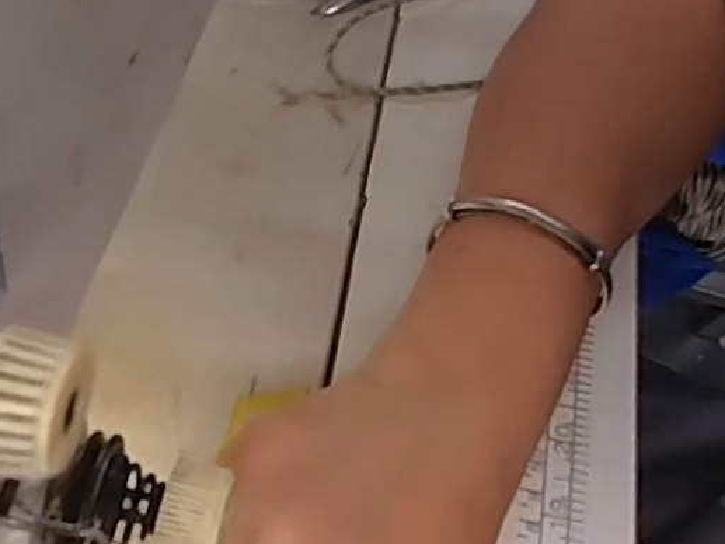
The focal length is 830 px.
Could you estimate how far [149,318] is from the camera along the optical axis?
1.022 ft

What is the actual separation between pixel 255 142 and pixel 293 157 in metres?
0.017

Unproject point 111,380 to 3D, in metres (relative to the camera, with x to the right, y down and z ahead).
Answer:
(-0.090, 0.038, 0.302)

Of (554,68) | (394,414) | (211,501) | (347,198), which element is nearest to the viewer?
(211,501)

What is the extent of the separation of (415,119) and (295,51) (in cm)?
6.2

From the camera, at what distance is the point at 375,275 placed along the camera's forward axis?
0.330m

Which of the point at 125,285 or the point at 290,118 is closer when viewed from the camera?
the point at 125,285

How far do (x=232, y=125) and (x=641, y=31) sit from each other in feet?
0.539

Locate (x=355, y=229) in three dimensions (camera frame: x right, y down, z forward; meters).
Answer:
(-0.003, -0.018, 0.331)

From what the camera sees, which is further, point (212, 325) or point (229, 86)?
point (229, 86)

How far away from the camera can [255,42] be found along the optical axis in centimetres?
35.6

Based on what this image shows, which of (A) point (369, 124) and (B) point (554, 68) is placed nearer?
(B) point (554, 68)

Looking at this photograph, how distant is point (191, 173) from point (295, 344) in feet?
0.270

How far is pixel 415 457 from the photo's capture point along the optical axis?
0.230 m

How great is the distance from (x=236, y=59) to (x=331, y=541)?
0.213m

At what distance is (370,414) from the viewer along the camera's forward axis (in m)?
0.242

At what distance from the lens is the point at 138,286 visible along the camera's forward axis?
315 mm

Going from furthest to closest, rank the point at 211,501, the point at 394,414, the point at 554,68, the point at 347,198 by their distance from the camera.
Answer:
the point at 347,198 > the point at 554,68 > the point at 394,414 > the point at 211,501

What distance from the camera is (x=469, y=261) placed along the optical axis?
268 millimetres

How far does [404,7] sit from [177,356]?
0.182 m

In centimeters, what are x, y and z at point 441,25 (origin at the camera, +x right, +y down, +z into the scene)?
(3.6, -11.3, 37.2)

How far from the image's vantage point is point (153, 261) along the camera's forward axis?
32.0 cm

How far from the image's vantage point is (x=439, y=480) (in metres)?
0.231
